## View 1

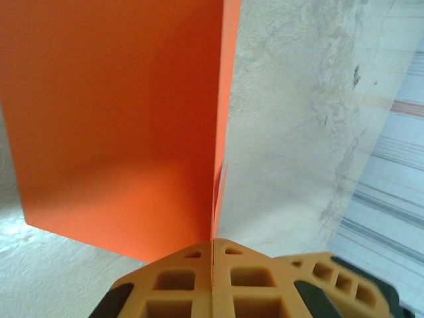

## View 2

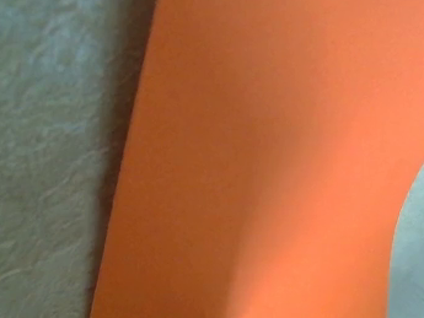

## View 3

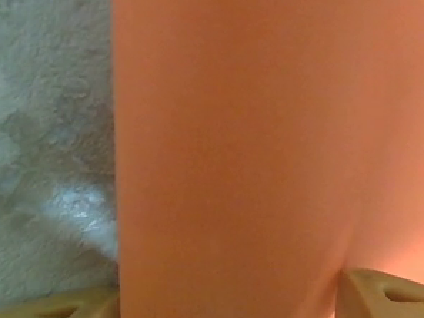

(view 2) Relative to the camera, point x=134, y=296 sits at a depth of 73 millimetres.
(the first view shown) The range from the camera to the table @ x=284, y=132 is 207 millimetres.
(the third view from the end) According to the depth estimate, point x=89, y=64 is 75 millimetres from the camera.
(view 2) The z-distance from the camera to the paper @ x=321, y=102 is 82 millimetres.
